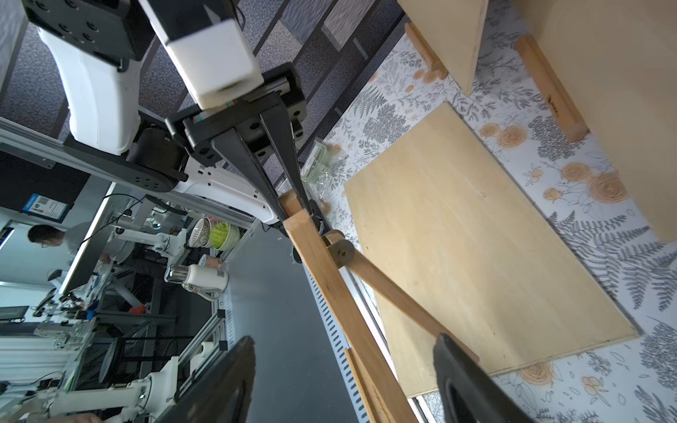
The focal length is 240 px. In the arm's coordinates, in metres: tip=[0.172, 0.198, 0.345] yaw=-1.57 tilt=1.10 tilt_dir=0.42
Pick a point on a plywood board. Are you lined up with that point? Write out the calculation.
Plywood board: pixel (455, 234)
Where the gripper would land if lowered straight down: (493, 349)
Error right in the picture ≈ -0.016 m
Error up in the picture ≈ 0.165 m
Picture right, in the arm's axes = (cos(yaw), sin(yaw)) = (cos(-1.57), sin(-1.57)) = (0.001, -1.000)
Picture up, in the arm's axes = (-sin(yaw), cos(yaw)) = (1.000, 0.001)
Move = error right · picture right + error up · picture up = -0.016 · (0.001, -1.000) + 0.165 · (1.000, 0.001) = (0.165, 0.016) m
Goal = tip + move = (0.172, 0.198) + (0.165, 0.016) = (0.337, 0.214) m
Distance to move = √(0.165² + 0.016²) = 0.166 m
Lined up (within 0.02 m)? 0.166 ≥ 0.02, so no
